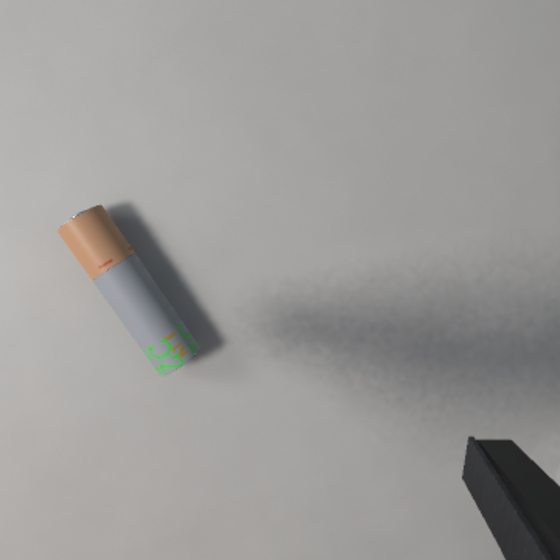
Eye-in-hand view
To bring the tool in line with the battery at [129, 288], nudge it left.
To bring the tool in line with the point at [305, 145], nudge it right.
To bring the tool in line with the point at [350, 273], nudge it right.
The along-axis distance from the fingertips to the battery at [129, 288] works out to 82 millimetres.
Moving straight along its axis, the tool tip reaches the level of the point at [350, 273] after 111 millimetres.
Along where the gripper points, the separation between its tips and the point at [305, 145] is 119 millimetres.
